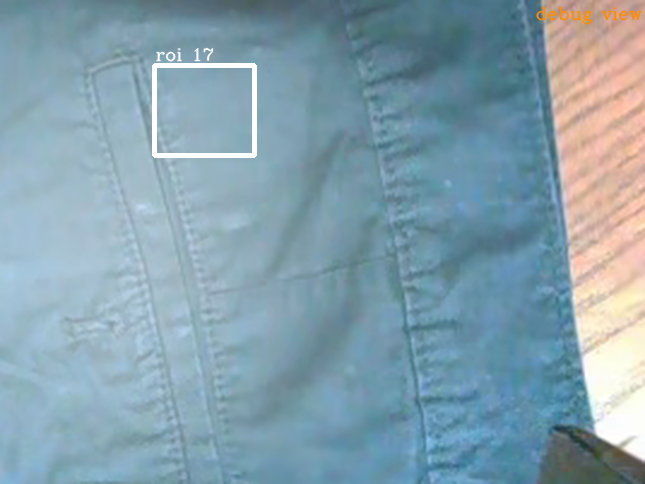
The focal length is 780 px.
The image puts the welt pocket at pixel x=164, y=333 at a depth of 0.229 metres.
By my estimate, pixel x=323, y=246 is 0.226 metres from the camera.
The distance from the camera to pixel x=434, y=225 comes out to 0.226 metres.
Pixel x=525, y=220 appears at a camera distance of 0.228 metres.
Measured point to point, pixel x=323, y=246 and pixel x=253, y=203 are 0.023 metres apart.
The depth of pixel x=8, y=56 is 0.218 metres.
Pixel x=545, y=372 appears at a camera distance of 0.235 metres.
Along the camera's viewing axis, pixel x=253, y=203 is 0.223 metres out.
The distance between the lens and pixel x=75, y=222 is 0.225 metres.
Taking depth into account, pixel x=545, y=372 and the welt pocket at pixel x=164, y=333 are 0.106 metres apart.
